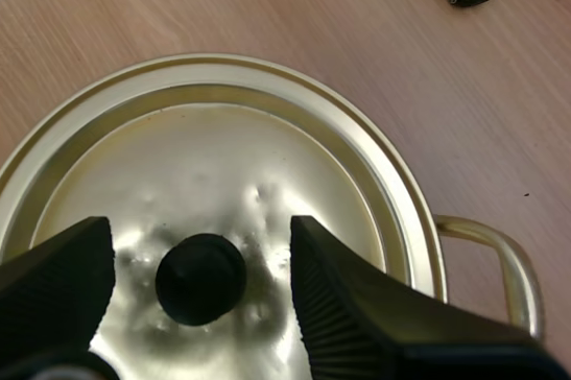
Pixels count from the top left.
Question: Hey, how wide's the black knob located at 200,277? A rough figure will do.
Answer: 3 cm

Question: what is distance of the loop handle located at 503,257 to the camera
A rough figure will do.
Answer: 13 cm

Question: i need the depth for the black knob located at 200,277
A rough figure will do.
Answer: 12 cm

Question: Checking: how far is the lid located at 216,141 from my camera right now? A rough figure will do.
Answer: 16 cm

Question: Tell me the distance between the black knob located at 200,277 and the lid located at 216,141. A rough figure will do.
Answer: 6 cm

